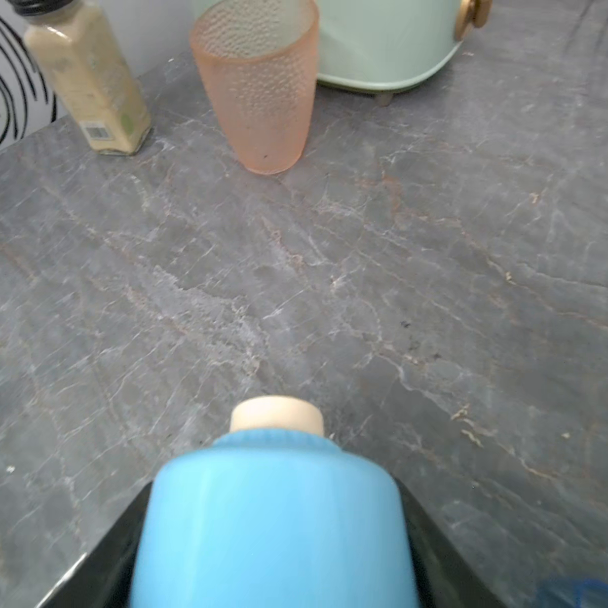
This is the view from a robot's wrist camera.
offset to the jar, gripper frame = Left: 13 cm, up: 11 cm, forward: 20 cm.
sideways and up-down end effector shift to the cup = Left: 1 cm, up: 10 cm.
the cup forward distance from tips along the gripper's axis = 15 cm.
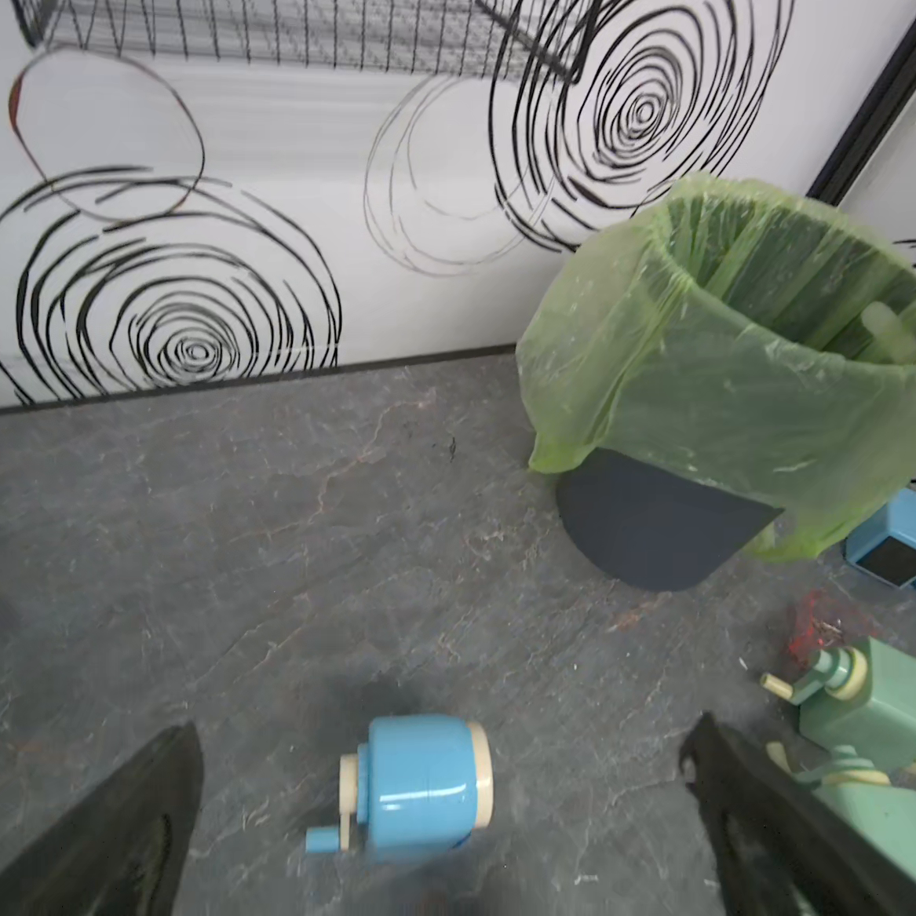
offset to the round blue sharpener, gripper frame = Left: 1 cm, down: 17 cm, forward: 11 cm.
